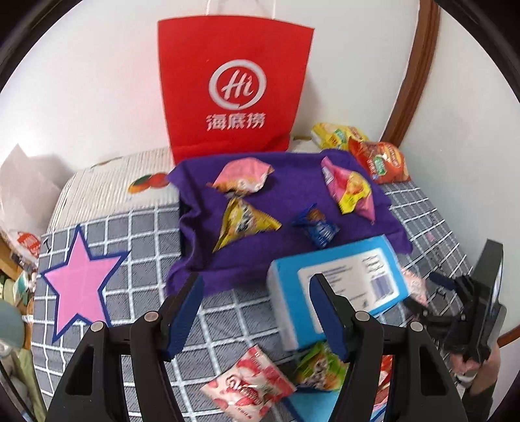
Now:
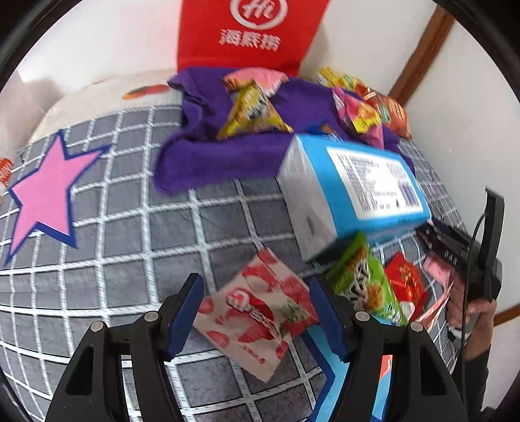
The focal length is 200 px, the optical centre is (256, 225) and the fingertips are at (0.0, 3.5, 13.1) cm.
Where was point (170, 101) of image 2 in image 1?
[170, 198]
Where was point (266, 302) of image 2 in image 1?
[251, 384]
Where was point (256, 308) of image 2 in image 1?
[245, 388]
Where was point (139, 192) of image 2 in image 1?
[157, 301]
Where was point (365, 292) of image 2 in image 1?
[323, 379]
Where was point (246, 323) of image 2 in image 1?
[238, 396]
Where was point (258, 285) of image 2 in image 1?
[247, 373]
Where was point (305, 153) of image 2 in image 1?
[280, 281]
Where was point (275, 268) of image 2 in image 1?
[259, 360]
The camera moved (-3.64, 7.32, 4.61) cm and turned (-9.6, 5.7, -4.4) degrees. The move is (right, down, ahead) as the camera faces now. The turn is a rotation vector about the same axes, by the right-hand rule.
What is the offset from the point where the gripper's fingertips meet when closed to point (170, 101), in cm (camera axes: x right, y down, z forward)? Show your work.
Same point in image 1: (170, 198)
Lens distortion: too large to triangulate
Estimated depth ≈ 22.0 cm
Right of the camera ≈ -12.0 cm
Down from the camera ≈ -17.3 cm
From the fingertips = (right, down, depth) - fingertips = (-12.0, -17.3, 22.0) - (0.0, 3.5, 13.1) = (-12.0, -20.8, 8.9) cm
Between the fingers? no
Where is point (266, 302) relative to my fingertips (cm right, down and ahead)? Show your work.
Same point in image 1: (251, 384)
Lens distortion: too large to triangulate
Estimated depth ≈ 11.9 cm
Right of the camera ≈ 0.6 cm
Down from the camera ≈ 4.9 cm
From the fingertips = (right, down, depth) - fingertips = (0.6, 4.9, 11.9) - (0.0, 3.5, 13.1) = (0.6, 1.4, -1.2) cm
Between the fingers? maybe
